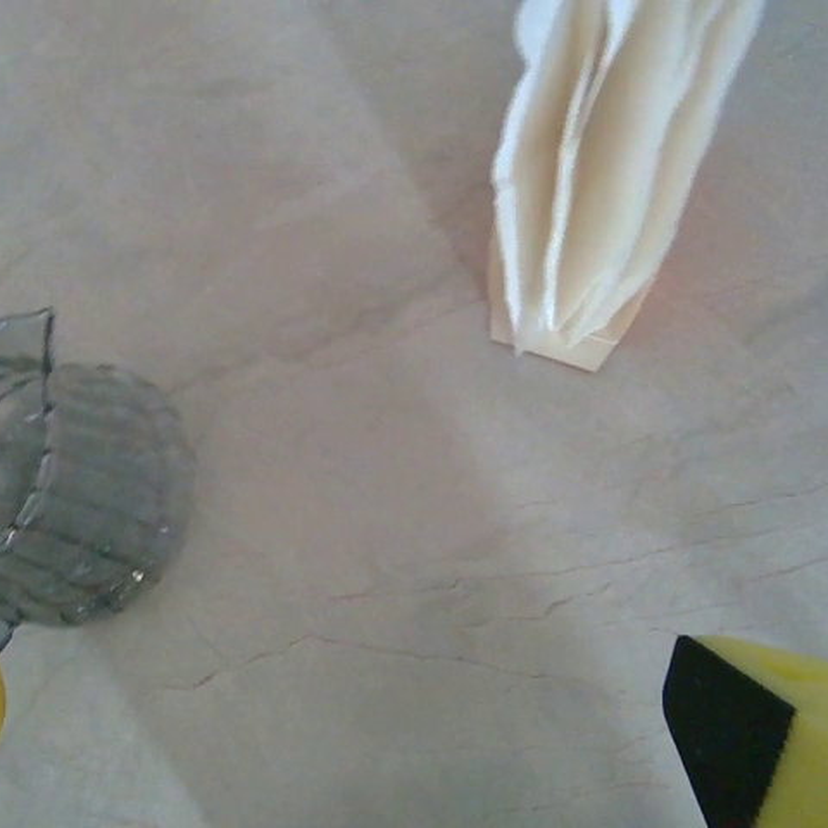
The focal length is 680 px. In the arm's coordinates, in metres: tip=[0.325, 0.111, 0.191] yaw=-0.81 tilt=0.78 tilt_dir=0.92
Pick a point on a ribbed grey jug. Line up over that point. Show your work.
Ribbed grey jug: pixel (4, 475)
Going straight down, the gripper lands at: (408, 648)
Offset right in the picture ≈ -0.179 m
Offset up in the picture ≈ 0.075 m
Picture right, in the arm's axes = (cos(yaw), sin(yaw)) = (cos(-0.81), sin(-0.81)) = (0.689, -0.724)
Picture up, in the arm's axes = (-sin(yaw), cos(yaw)) = (0.724, 0.689)
Move = offset right × picture right + offset up × picture up = -0.179 × (0.689, -0.724) + 0.075 × (0.724, 0.689) = (-0.069, 0.181) m
Goal = tip + move = (0.325, 0.111) + (-0.069, 0.181) = (0.256, 0.292) m
Distance to move = √((-0.069)² + 0.181²) = 0.194 m
Lined up before the move (within 0.02 m)? 0.194 ≥ 0.02, so no
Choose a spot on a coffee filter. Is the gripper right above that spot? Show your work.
Coffee filter: pixel (614, 164)
Going straight down, the gripper lands at: (408, 648)
Offset right in the picture ≈ 0.076 m
Offset up in the picture ≈ 0.144 m
Picture right, in the arm's axes = (cos(yaw), sin(yaw)) = (cos(-0.81), sin(-0.81)) = (0.689, -0.724)
Picture up, in the arm's axes = (-sin(yaw), cos(yaw)) = (0.724, 0.689)
Move = offset right × picture right + offset up × picture up = 0.076 × (0.689, -0.724) + 0.144 × (0.724, 0.689) = (0.157, 0.044) m
Goal = tip + move = (0.325, 0.111) + (0.157, 0.044) = (0.482, 0.155) m
Distance to move = √(0.157² + 0.044²) = 0.163 m
Lined up (within 0.02 m)? 0.163 ≥ 0.02, so no
